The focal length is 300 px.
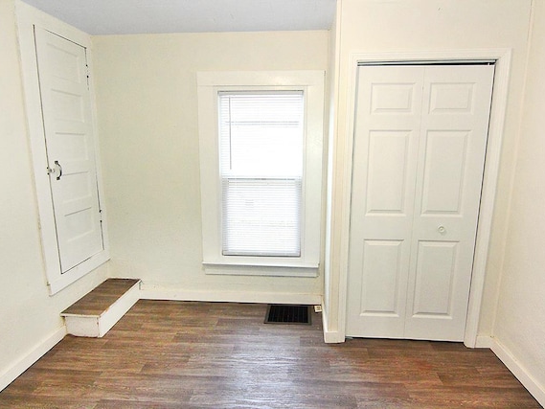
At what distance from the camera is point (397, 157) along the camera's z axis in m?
2.10

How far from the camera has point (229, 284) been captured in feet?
9.71

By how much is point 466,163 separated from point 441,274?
0.81m

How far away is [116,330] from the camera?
2.50m

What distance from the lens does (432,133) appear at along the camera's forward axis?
6.75 feet

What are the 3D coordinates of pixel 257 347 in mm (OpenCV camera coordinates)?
(-115, 1067, 2278)

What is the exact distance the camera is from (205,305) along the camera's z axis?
2.92 metres

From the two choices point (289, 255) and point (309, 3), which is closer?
point (309, 3)

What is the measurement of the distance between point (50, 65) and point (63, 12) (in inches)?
15.2

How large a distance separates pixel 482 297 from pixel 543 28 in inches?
69.5

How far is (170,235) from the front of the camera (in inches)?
114

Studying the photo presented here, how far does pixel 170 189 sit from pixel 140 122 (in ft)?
2.12

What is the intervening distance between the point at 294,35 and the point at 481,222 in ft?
6.64

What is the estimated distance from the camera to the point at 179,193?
9.24 ft

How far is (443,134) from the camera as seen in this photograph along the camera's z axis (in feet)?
6.74

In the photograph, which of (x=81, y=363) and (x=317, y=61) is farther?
(x=317, y=61)

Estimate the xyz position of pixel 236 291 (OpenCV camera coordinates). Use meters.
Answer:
(-0.35, 0.84, 2.95)

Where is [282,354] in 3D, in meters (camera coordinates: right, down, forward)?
(0.07, 1.08, 2.18)

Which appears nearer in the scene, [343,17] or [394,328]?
[343,17]

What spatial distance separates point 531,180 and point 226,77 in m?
2.32

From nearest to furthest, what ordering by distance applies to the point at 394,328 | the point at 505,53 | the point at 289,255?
the point at 505,53 → the point at 394,328 → the point at 289,255

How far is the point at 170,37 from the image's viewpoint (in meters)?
2.60

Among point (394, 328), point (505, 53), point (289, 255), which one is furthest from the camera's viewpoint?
point (289, 255)
